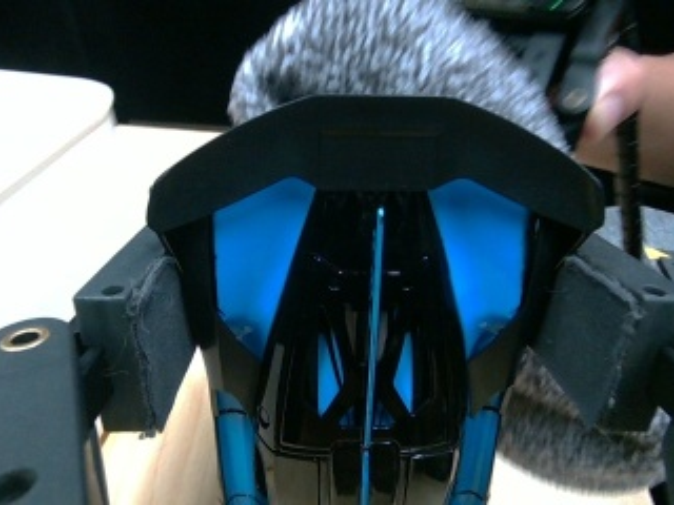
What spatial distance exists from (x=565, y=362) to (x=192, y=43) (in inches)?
50.68

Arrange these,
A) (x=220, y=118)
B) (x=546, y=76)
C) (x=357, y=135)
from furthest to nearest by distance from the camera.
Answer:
(x=220, y=118)
(x=546, y=76)
(x=357, y=135)

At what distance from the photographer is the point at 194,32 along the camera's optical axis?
114.8cm

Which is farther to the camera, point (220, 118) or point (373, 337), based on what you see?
point (220, 118)

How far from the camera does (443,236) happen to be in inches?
3.19

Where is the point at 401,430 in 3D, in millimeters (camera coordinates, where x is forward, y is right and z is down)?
(94, 13, 37)

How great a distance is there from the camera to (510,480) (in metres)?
0.218

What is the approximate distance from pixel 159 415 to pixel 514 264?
0.069 metres

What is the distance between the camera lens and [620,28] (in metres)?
0.149

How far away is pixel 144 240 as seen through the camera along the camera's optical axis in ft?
0.285

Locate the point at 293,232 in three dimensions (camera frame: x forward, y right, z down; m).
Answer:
(0.081, -0.008, -0.004)

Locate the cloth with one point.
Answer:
[386, 53]

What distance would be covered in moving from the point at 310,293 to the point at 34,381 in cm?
4.5

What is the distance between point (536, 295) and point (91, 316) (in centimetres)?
7.6

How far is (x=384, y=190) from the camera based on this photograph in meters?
0.076

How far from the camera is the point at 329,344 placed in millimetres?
88

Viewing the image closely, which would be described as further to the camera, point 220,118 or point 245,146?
point 220,118

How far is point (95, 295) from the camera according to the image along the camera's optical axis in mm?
71
